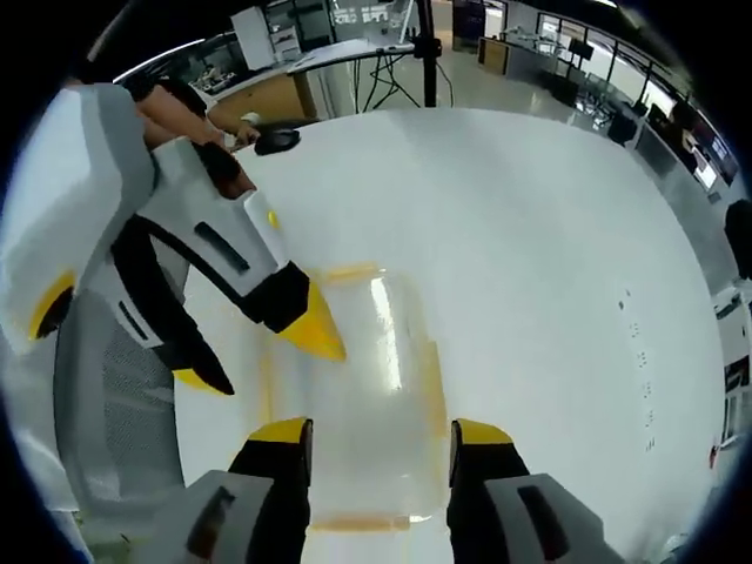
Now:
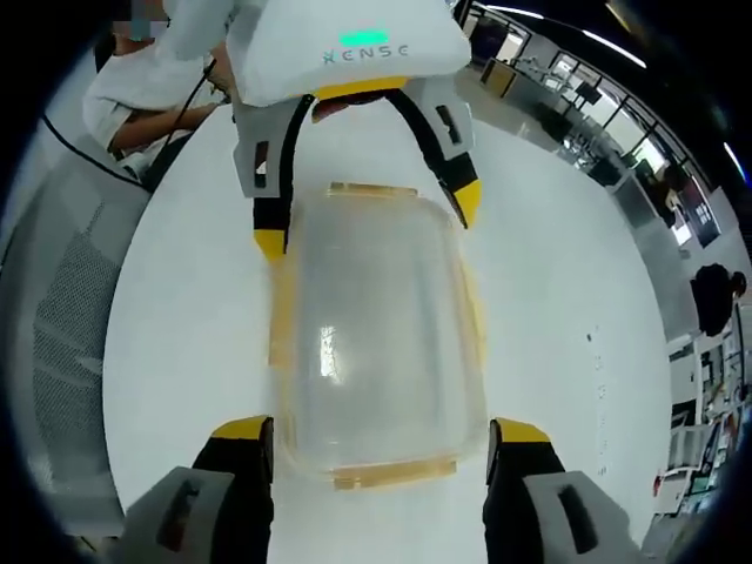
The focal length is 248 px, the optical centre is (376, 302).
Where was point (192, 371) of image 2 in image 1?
[253, 380]
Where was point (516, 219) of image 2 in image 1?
[528, 198]
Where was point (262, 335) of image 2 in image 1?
hidden
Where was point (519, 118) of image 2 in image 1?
[528, 90]
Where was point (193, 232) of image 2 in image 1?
hidden
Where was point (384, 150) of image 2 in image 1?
[392, 162]
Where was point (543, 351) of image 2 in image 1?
[571, 323]
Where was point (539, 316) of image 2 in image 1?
[563, 289]
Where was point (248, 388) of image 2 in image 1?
[301, 386]
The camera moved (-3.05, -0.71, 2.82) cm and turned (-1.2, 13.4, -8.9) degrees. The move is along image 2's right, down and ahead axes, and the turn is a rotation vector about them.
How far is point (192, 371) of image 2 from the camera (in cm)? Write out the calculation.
In image 1: (253, 380)
Lens distortion: too large to triangulate
Depth ≈ 15.7 cm
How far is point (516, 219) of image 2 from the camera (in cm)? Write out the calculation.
In image 1: (528, 198)
Lens distortion: too large to triangulate
Depth ≈ 29.2 cm
